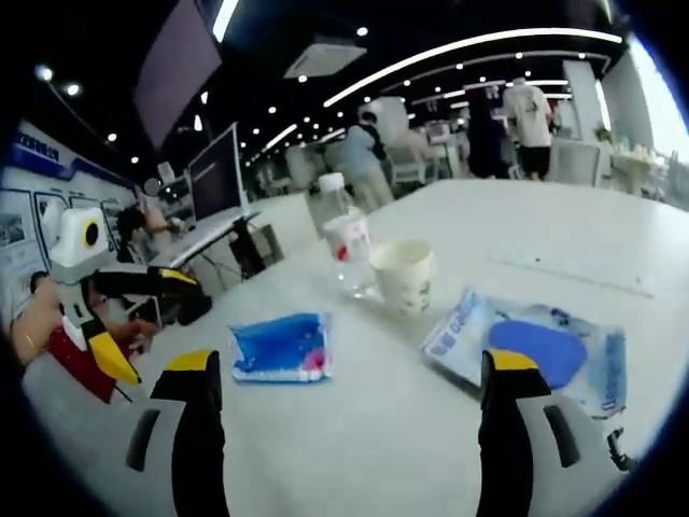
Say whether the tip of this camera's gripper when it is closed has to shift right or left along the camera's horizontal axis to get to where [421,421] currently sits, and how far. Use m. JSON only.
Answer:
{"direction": "right", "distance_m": 0.047}

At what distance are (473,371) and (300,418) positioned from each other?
16.1cm

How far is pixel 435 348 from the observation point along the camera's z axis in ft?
0.624

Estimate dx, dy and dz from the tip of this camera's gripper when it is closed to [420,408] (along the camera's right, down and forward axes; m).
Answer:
(0.048, 0.074, 0.024)

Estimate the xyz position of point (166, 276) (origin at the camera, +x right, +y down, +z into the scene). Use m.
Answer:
(-0.212, 0.026, 0.203)

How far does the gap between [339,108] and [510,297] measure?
17.358 ft

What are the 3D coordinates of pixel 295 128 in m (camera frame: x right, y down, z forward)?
(-1.146, -2.685, 4.288)

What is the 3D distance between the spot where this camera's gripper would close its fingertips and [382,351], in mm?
113

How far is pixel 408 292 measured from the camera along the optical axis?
23.0cm

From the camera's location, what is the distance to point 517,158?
1.756m

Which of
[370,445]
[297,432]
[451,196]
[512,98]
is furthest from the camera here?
[512,98]

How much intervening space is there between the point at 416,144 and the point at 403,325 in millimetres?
2740

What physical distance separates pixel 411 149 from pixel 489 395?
112.36 inches

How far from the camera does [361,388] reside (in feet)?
0.623

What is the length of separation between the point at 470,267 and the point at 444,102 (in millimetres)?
3285

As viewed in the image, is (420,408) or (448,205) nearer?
(420,408)

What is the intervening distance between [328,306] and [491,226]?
0.359 metres

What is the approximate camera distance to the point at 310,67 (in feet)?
7.785

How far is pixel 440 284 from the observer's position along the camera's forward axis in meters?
0.300

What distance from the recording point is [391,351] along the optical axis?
0.223 metres

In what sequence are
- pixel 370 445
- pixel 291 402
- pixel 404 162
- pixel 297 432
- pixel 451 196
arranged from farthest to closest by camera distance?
pixel 404 162, pixel 451 196, pixel 291 402, pixel 297 432, pixel 370 445

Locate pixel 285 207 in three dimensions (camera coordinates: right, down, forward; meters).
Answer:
(-0.537, -0.397, 1.869)

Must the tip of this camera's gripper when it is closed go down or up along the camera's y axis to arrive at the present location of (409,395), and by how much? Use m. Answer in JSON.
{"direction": "down", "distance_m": 0.069}

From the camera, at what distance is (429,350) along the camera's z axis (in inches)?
7.46

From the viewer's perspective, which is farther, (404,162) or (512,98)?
(404,162)

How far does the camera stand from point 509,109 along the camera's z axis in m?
1.532

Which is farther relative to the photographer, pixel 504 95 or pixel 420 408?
pixel 504 95
